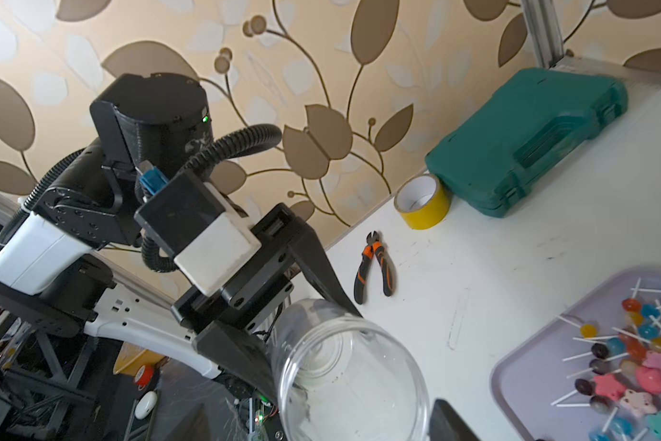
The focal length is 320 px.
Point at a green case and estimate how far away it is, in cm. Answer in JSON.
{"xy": [550, 110], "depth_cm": 49.4}
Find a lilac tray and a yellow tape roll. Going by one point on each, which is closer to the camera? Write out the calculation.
Lilac tray: at (528, 375), depth ≈ 36.4 cm
Yellow tape roll: at (419, 202), depth ≈ 61.3 cm
Compare the depths: 36.4 < 61.3
Closer: lilac tray
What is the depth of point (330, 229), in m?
0.799
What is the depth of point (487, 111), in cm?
57.7
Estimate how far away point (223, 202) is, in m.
0.159
